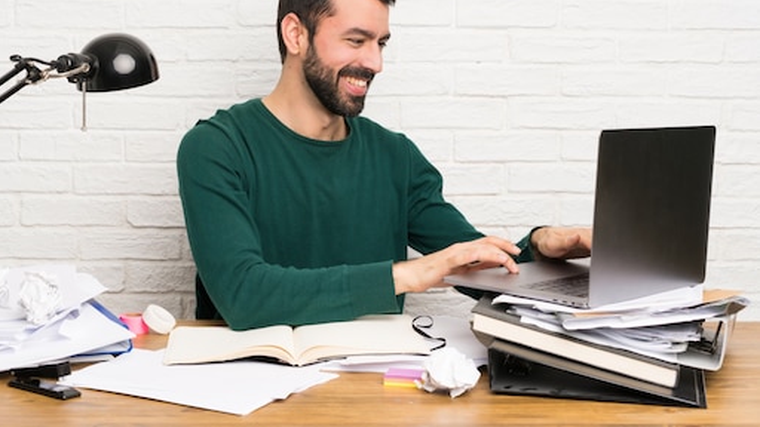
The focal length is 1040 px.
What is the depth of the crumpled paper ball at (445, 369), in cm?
139.2
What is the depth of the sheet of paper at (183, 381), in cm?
144.8
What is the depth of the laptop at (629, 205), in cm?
147.5
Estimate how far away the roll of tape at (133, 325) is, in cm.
177.2
